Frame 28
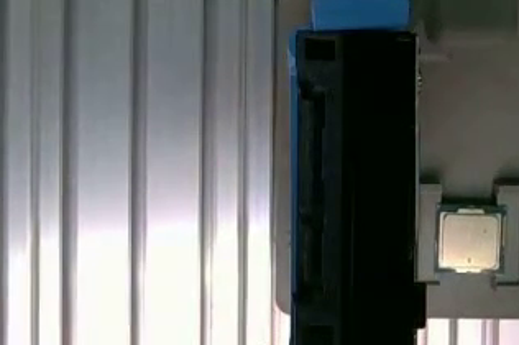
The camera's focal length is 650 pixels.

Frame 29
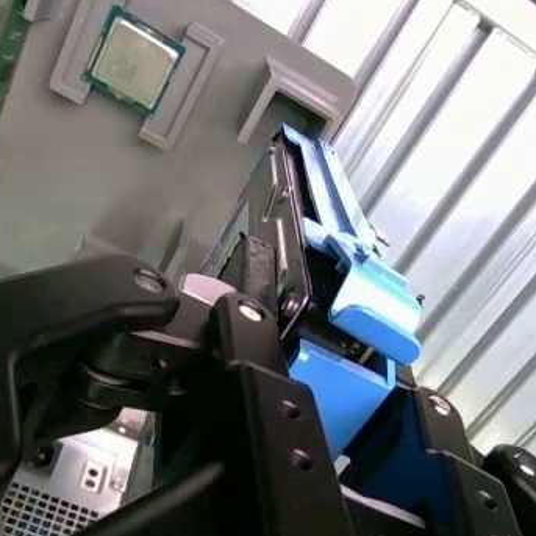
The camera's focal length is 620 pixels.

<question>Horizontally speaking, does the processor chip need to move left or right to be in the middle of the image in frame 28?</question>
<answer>left</answer>
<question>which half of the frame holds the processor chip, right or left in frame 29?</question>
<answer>left</answer>
